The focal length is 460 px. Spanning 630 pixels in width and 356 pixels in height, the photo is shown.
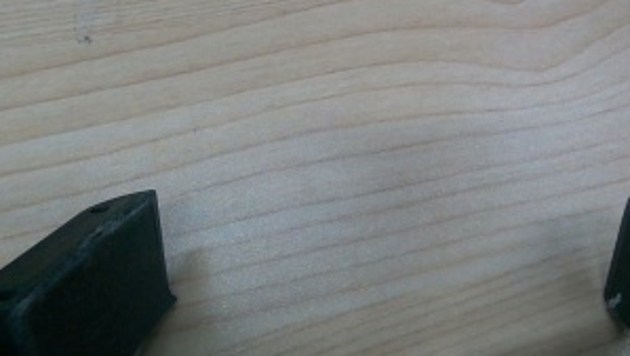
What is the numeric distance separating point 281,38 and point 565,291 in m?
0.094

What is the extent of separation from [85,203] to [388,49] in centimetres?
8.4

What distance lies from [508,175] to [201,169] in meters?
0.072

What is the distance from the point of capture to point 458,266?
0.096 metres

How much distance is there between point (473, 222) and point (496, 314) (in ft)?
0.068

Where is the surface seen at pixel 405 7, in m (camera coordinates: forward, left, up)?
(0.131, -0.026, 0.048)

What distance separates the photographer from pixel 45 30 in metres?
0.132

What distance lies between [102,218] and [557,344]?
0.088m

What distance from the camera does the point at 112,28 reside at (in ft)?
0.432

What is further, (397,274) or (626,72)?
(626,72)

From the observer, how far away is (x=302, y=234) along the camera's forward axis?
0.101m

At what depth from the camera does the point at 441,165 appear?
10.7 cm

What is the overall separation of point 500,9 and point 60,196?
0.409 ft

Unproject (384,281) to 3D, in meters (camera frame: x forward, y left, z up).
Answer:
(0.095, -0.015, -0.022)

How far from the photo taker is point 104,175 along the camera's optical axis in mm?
110

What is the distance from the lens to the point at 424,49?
123 mm

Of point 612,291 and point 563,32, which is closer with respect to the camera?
point 612,291

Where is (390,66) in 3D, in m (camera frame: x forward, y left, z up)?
(0.121, -0.020, 0.029)

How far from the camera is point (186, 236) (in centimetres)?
10.2

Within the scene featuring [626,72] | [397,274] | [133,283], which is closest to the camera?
[133,283]

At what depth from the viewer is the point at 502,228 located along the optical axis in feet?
0.324

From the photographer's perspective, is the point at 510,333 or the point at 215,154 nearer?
the point at 510,333

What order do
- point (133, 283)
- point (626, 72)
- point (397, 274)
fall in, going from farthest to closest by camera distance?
1. point (626, 72)
2. point (397, 274)
3. point (133, 283)
